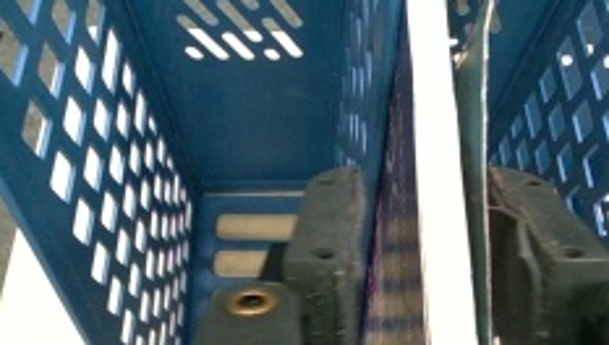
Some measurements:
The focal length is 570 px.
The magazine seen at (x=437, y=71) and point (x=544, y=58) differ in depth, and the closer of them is the magazine seen at (x=437, y=71).
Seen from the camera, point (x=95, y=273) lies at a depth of 189 millimetres.
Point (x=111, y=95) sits 204 millimetres from the camera.
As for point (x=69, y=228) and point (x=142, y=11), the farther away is point (x=142, y=11).
